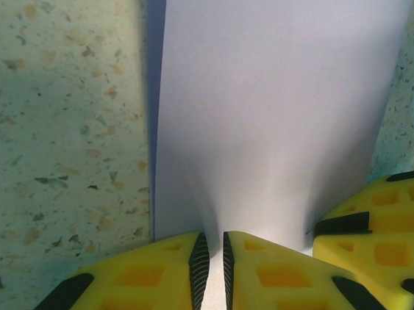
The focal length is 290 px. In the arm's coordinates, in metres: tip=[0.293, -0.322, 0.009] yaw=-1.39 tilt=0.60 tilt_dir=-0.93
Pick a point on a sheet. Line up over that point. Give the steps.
Sheet: pixel (281, 96)
Where the gripper would land: (210, 243)
Gap right in the picture ~ 0.027 m
Gap up in the picture ~ 0.047 m
Picture right, in the arm's axes = (cos(yaw), sin(yaw)) = (cos(-1.39), sin(-1.39)) = (0.180, -0.984)
Picture up, in the arm's axes = (-sin(yaw), cos(yaw)) = (0.984, 0.180)
Move = gap right * picture right + gap up * picture up = 0.027 * (0.180, -0.984) + 0.047 * (0.984, 0.180) = (0.051, -0.018) m
New position = tip + move = (0.293, -0.322) + (0.051, -0.018) = (0.344, -0.340) m
Distance to move = sqrt(0.051**2 + (-0.018)**2) = 0.054 m
Lined up already (within 0.02 m)? 0.054 >= 0.02, so no
